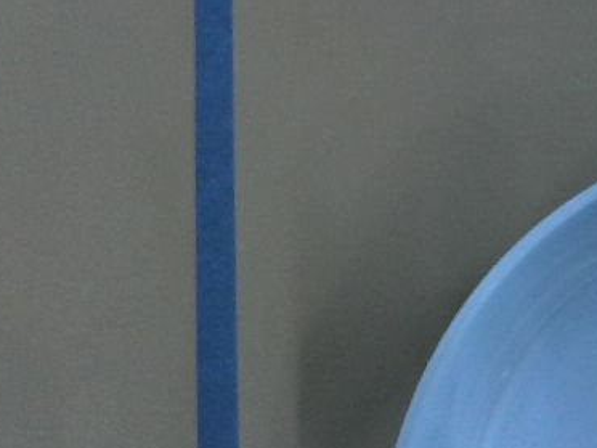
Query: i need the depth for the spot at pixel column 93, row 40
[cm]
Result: About 19.7 cm.
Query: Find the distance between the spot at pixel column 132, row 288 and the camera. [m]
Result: 0.193 m from the camera.
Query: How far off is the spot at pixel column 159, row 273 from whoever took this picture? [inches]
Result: Looks like 7.6 in.
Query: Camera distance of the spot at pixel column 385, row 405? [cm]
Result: Somewhere near 19.1 cm.
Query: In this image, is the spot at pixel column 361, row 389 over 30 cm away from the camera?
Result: nope
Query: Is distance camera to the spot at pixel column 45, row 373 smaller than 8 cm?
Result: nope
